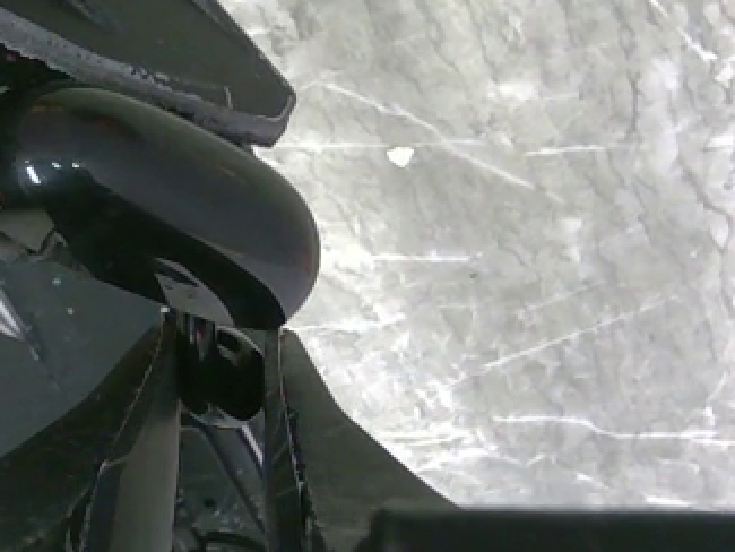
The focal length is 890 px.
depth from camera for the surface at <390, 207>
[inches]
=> 14.3 in
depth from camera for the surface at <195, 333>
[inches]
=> 5.3 in
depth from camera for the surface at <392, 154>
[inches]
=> 13.7 in
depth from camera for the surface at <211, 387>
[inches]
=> 5.5 in
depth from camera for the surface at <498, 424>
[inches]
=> 17.2 in
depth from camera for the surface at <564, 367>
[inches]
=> 16.7 in
